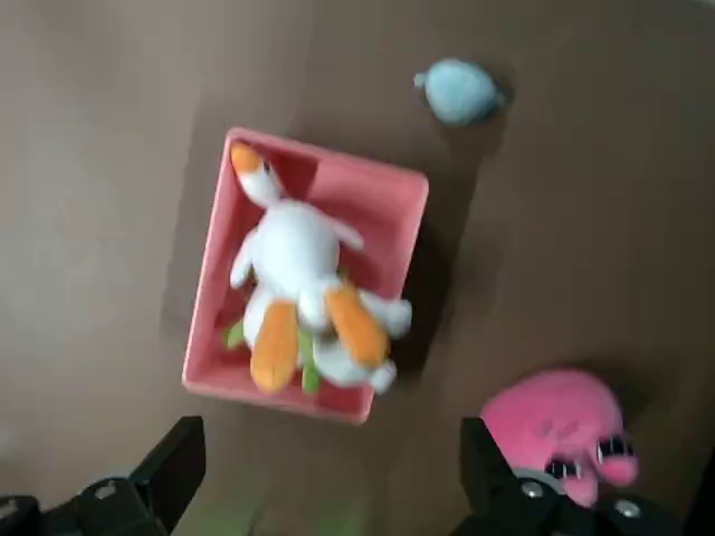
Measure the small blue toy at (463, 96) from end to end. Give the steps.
True size: about 8.7 cm
Edge pixels: (439, 61), (479, 118)
Apparent size = sqrt((479 - 439)^2 + (118 - 61)^2) = 70 px
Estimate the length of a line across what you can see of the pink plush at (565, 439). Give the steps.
True size: about 18.1 cm
Edge pixels: (531, 376), (597, 497)
Apparent size = sqrt((597 - 531)^2 + (497 - 376)^2) = 138 px
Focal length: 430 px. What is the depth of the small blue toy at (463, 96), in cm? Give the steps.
Distance from the camera = focal length * true size / apparent size = 430 * 8.7 / 70 = 53.4 cm
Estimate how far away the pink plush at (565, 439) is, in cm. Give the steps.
Distance from the camera = focal length * true size / apparent size = 430 * 18.1 / 138 = 56.4 cm
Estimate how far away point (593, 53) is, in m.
0.590
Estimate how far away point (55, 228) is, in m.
0.596
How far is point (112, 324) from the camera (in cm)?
62.4
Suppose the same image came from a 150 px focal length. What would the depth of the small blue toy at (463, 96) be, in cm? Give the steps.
Distance from the camera = focal length * true size / apparent size = 150 * 8.7 / 70 = 18.6 cm
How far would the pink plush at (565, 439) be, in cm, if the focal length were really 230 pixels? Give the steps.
Distance from the camera = focal length * true size / apparent size = 230 * 18.1 / 138 = 30.2 cm
